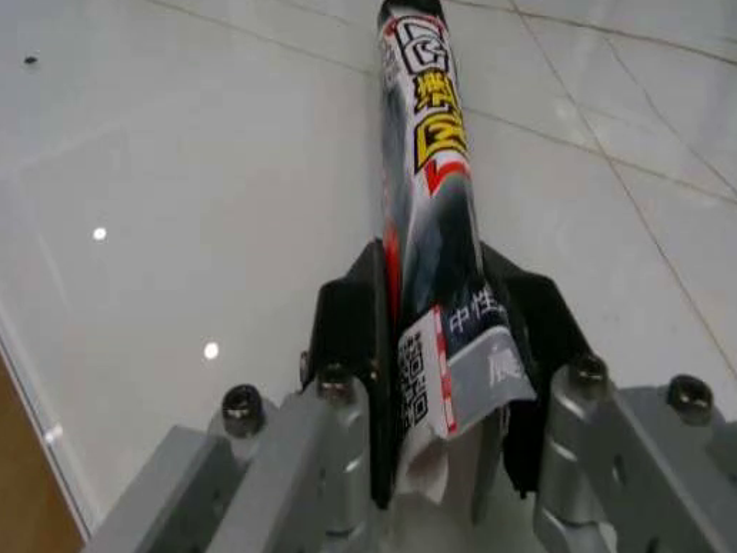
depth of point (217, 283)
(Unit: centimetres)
Roughly 12.8 cm from the viewpoint.

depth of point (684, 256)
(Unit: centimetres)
Roughly 14.0 cm from the viewpoint.

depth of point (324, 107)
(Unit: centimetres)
Roughly 19.0 cm from the viewpoint.

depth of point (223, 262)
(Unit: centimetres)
Roughly 13.4 cm from the viewpoint.

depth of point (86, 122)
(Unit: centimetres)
Roughly 17.8 cm from the viewpoint.

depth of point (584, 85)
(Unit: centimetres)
Roughly 21.0 cm from the viewpoint.

